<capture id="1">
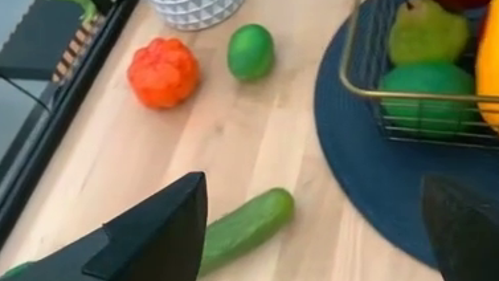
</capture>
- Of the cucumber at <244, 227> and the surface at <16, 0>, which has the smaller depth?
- the cucumber at <244, 227>
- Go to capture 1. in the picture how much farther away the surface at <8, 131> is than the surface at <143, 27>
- 129.5 centimeters
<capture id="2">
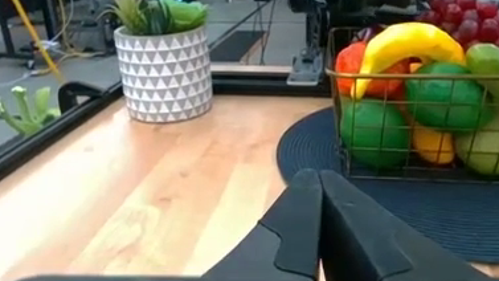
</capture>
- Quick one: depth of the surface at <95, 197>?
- 45.1 centimeters
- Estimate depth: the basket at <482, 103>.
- 37.3 centimeters
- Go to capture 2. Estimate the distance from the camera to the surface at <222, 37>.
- 461.5 centimeters
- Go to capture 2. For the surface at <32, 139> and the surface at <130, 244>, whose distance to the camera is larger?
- the surface at <32, 139>
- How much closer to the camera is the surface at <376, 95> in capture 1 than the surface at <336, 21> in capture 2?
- 33.4 centimeters
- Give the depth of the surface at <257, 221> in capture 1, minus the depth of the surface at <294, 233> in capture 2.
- 29.1 centimeters
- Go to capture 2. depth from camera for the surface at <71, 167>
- 51.2 centimeters
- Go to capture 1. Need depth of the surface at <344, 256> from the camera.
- 35.8 centimeters
